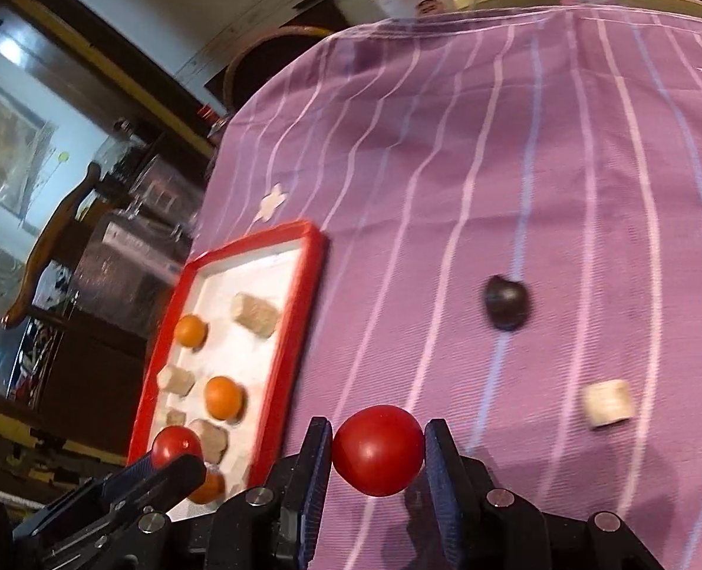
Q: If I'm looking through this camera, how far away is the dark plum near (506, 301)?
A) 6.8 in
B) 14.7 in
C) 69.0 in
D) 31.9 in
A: A)
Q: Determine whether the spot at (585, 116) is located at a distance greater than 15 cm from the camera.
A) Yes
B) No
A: A)
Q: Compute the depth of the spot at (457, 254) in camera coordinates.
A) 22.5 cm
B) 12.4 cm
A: A)
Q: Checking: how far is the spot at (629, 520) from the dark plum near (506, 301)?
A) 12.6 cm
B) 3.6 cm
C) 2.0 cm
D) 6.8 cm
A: A)
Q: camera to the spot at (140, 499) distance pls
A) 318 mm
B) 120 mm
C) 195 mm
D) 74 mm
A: B)
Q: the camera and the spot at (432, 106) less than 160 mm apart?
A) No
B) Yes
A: A)
